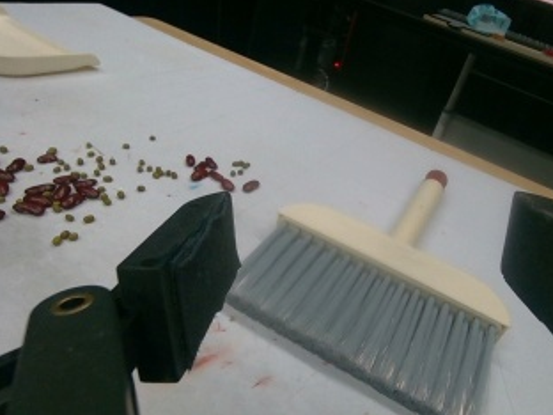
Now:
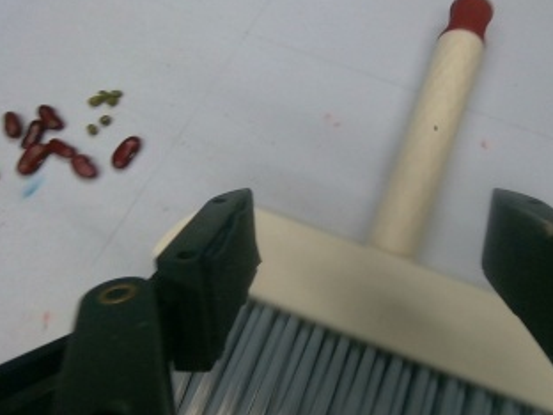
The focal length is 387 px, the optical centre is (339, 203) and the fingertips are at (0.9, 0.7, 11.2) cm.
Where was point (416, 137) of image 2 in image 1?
[410, 211]
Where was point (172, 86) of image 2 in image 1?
[278, 169]
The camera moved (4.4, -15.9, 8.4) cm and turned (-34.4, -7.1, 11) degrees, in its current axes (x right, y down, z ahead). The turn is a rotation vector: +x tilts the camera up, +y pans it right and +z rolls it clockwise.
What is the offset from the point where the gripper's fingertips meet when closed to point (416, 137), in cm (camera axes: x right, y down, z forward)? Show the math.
Match in image 1: (410, 211)
Lens distortion: small
Corrected for the turn = (410, 211) rotated by (34.4, 7.1, -11) degrees = (457, -79)
Shift in y = -79 - 137 = -216 px
Pixels from centre = -79 - 203 = -282 px
Depth = (focal length * move down - pixels from centre * move ahead) / shift = (387 * (-15.9) - (-282) * 8.4) / (-216) = (-6153.3 - (-2368.8)) / (-216) = -3784.5 / (-216) = 17.5 cm
Right of the camera = (x - centre x) * depth / focal length = (416 - 339) * 17.5 / 387 = 3.5 cm
Down from the camera = (y - centre y) * depth / focal length = (137 - 203) * 17.5 / 387 = -3.0 cm
Offset = (right, down, depth) - fingertips = (3.5, -3.0, 17.5) - (0.9, 0.7, 11.2) = (2.6, -3.7, 6.3) cm
Is that point where the fingertips would close? no
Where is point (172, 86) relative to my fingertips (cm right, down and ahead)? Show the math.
Match in image 1: (278, 169)
Lens distortion: small
Corrected for the turn = (278, 169) rotated by (34.4, 7.1, -11) degrees = (284, -98)
Shift in y = -98 - 86 = -184 px
Pixels from centre = -98 - 203 = -301 px
Depth = (focal length * move down - pixels from centre * move ahead) / shift = (387 * (-15.9) - (-301) * 8.4) / (-184) = (-6153.3 - (-2528.4)) / (-184) = -3624.9 / (-184) = 19.7 cm
Right of the camera = (x - centre x) * depth / focal length = (172 - 339) * 19.7 / 387 = -8.5 cm
Down from the camera = (y - centre y) * depth / focal length = (86 - 203) * 19.7 / 387 = -6.0 cm
Offset = (right, down, depth) - fingertips = (-8.5, -6.0, 19.7) - (0.9, 0.7, 11.2) = (-9.4, -6.7, 8.5) cm
Is that point where the fingertips would close? no
